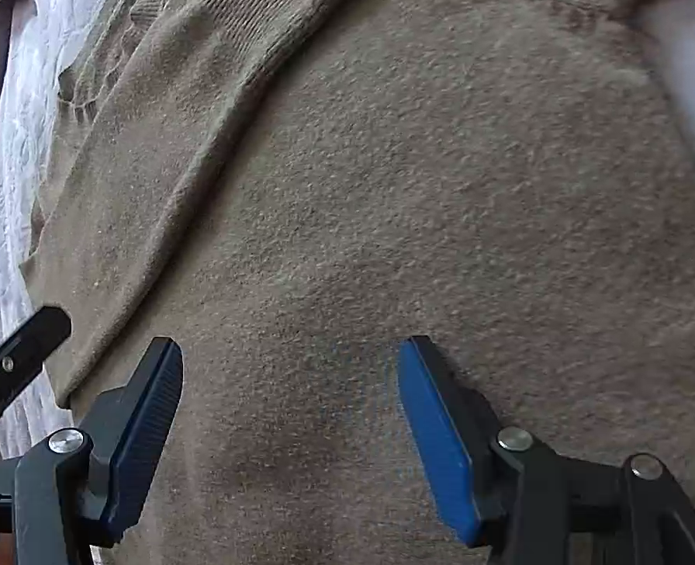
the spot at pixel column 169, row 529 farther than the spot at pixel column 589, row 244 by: 5 in
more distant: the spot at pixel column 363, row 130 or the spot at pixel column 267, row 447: The spot at pixel column 267, row 447
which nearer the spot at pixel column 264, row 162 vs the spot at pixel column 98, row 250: The spot at pixel column 264, row 162
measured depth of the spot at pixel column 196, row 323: 7 in
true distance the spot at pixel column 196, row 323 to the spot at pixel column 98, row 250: 5 in
